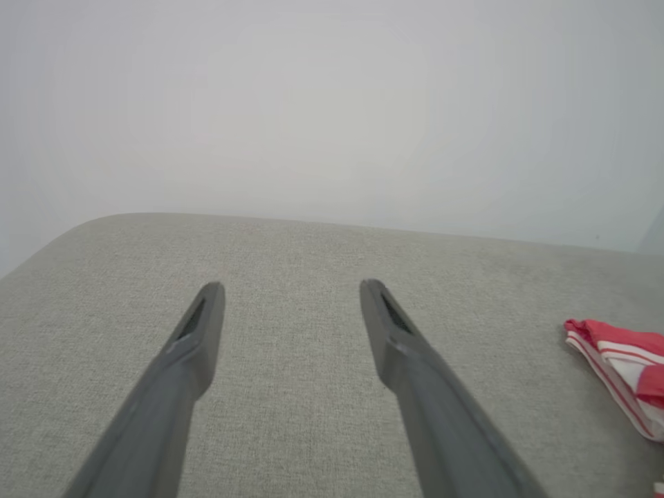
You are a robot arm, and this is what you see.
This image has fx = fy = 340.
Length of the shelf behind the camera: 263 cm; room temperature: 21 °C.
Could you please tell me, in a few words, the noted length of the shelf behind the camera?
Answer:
It is 263 cm.
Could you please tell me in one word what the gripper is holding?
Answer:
Nothing
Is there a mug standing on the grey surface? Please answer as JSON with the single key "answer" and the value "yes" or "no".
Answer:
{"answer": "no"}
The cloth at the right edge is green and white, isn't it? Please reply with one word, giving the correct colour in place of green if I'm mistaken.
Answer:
Red
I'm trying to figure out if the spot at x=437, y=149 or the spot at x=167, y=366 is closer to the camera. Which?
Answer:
The spot at x=167, y=366.
